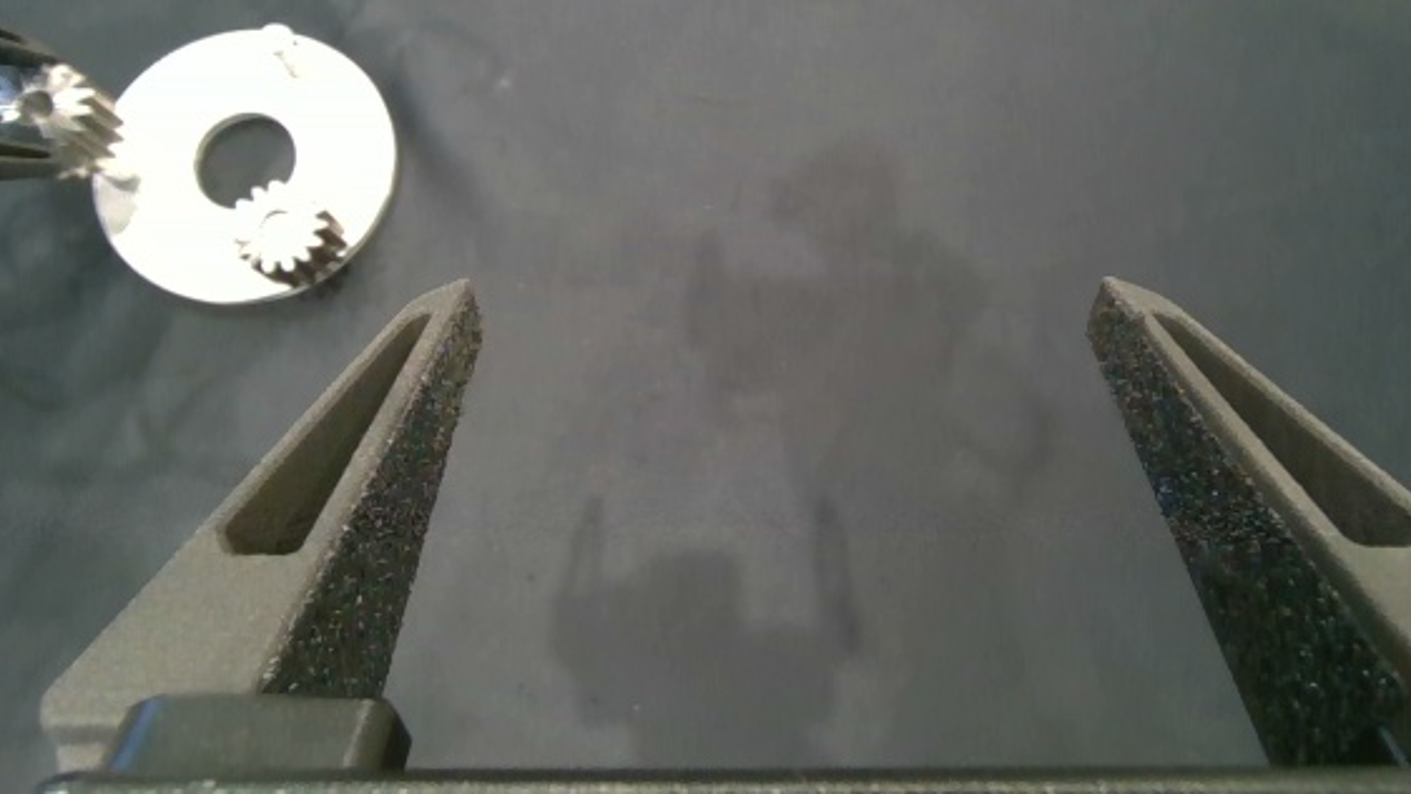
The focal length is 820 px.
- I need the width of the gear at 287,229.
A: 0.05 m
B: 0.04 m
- A: 0.05 m
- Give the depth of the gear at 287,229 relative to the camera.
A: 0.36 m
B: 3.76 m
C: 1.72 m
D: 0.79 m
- A: 0.36 m
